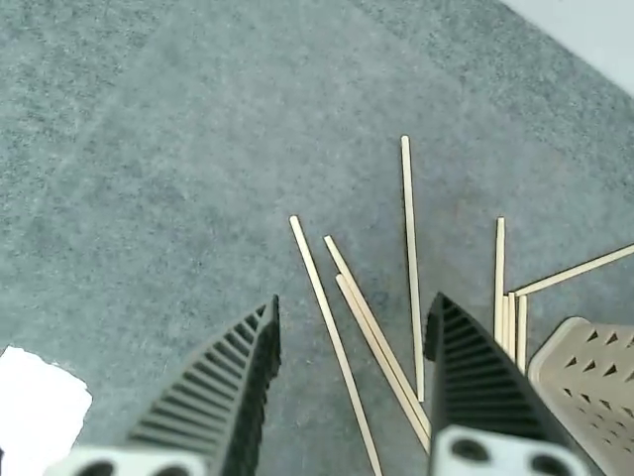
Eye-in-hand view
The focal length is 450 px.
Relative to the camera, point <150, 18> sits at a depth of 30.0 centimeters.
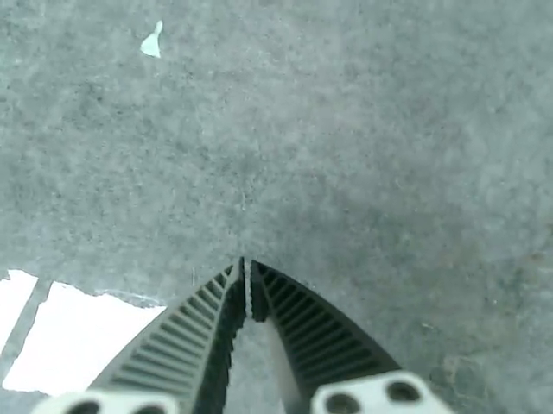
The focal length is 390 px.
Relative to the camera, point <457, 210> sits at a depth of 17.7 centimeters.
